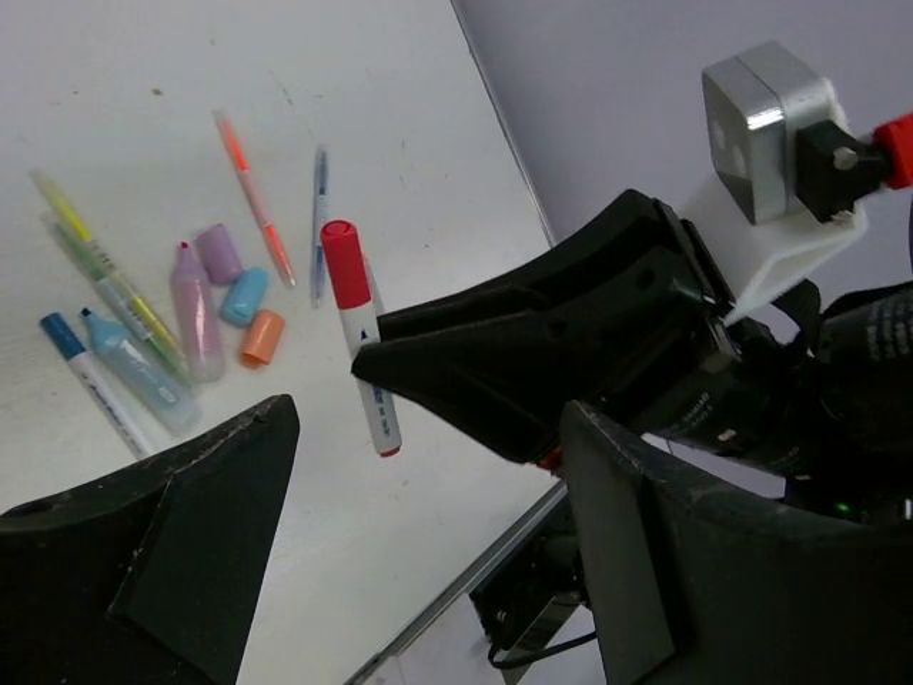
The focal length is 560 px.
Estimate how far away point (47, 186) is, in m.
0.369
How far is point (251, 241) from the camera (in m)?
0.455
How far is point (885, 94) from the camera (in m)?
0.487
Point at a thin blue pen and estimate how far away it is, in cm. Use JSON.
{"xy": [321, 200], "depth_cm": 49.9}
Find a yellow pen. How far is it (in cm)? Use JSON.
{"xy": [137, 314], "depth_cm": 38.5}
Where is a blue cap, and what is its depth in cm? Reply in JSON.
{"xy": [54, 327], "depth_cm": 35.3}
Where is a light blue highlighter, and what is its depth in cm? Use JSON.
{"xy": [166, 398], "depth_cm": 38.3}
